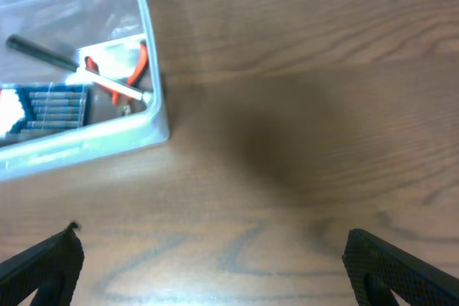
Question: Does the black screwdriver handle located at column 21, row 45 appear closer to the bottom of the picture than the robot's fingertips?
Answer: No.

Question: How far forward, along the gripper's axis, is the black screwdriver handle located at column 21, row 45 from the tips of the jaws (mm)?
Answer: 259 mm.

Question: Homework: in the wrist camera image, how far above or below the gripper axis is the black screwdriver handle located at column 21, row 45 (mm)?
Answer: Up: 52 mm.

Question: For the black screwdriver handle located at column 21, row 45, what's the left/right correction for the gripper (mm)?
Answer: Left: 217 mm.

